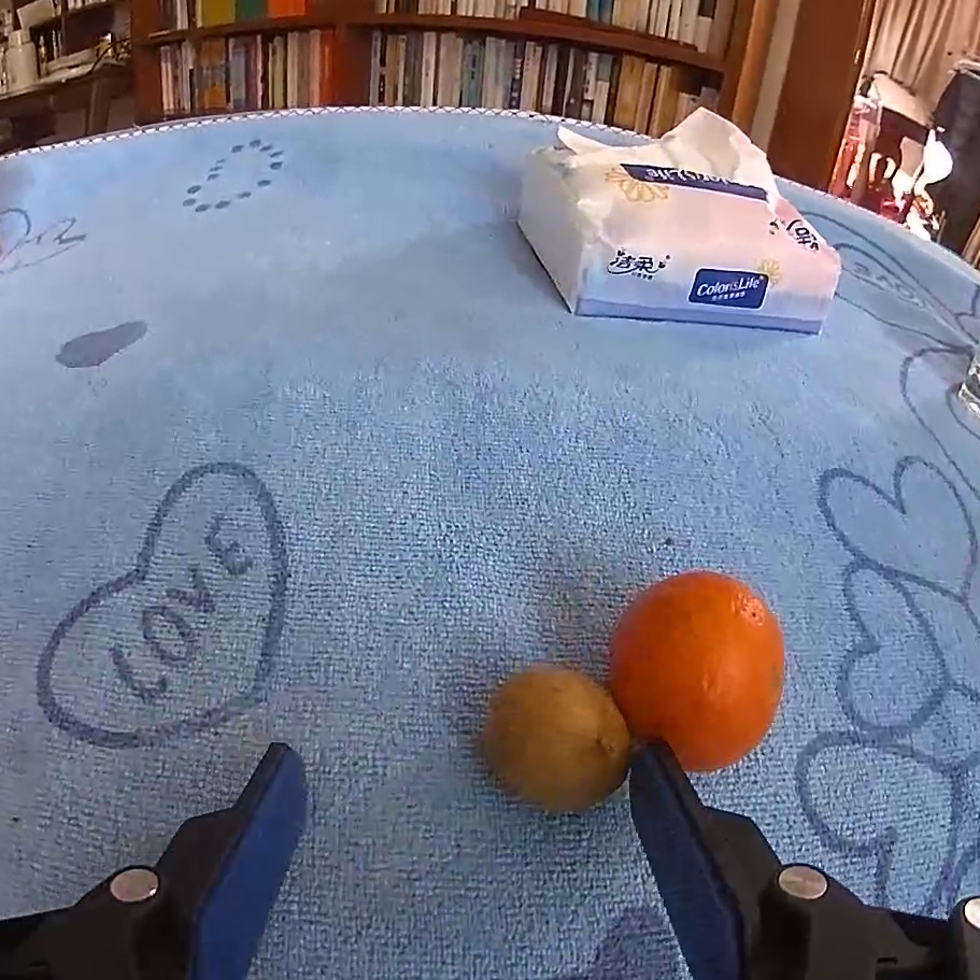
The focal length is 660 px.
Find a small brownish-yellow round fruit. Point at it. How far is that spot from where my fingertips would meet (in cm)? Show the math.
Where the fingertips would meet: at (465, 755), depth ≈ 13.1 cm
Small brownish-yellow round fruit: at (555, 739), depth ≈ 11.4 cm
Forward = object depth − fingertip depth = 11.4 − 13.1 = -1.7 cm
Right of the fingertips ≈ 1.6 cm
Down from the fingertips ≈ -0.7 cm
Distance = √(forward² + right² + down²) = √((-1.7)² + 1.6² + (-0.7)²) = 2.4 cm
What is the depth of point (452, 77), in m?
1.057
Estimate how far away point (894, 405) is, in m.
0.228
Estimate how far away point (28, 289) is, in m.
0.236
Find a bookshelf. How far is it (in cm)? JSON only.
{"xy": [345, 20], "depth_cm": 101.2}
